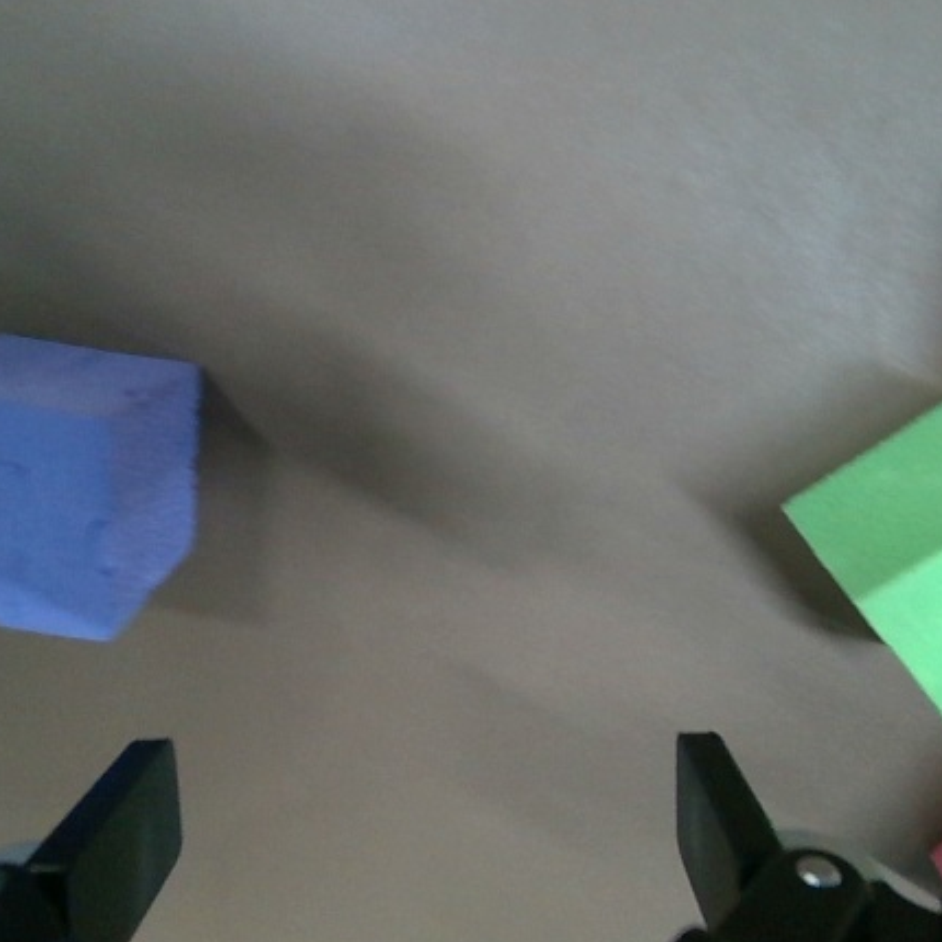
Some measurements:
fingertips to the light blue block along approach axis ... 36mm
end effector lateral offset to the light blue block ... left by 93mm
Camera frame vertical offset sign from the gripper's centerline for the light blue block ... up
